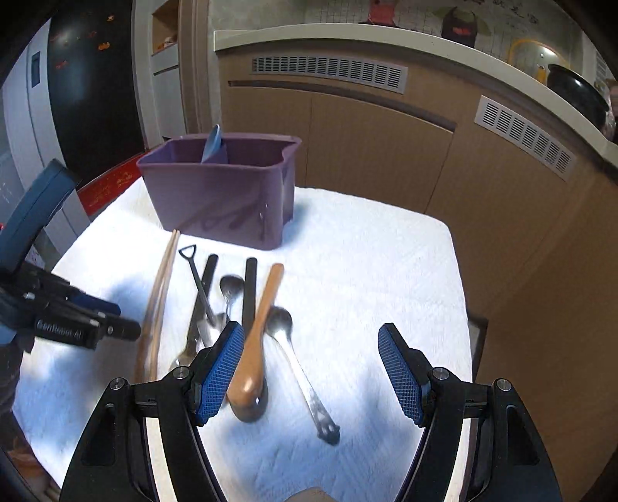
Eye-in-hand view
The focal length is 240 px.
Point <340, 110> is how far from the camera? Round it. About 60 cm.
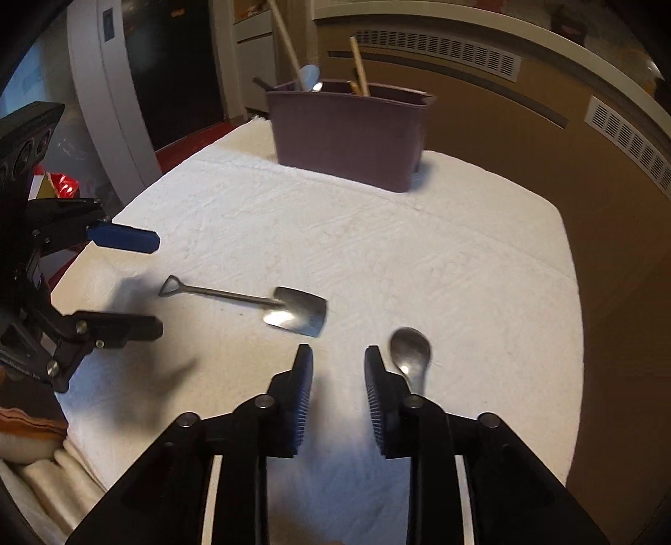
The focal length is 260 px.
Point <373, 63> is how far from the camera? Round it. About 63 cm.
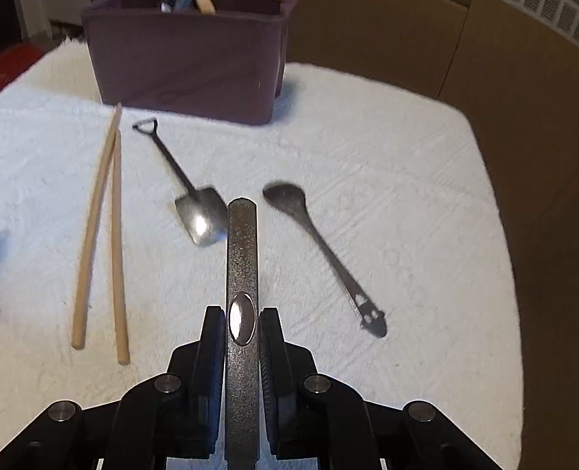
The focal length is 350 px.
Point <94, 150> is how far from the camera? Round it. About 25 cm.
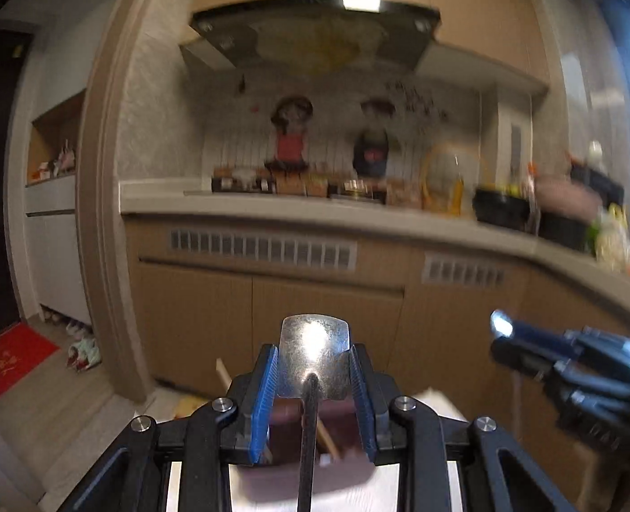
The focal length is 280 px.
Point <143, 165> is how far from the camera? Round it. About 86 cm.
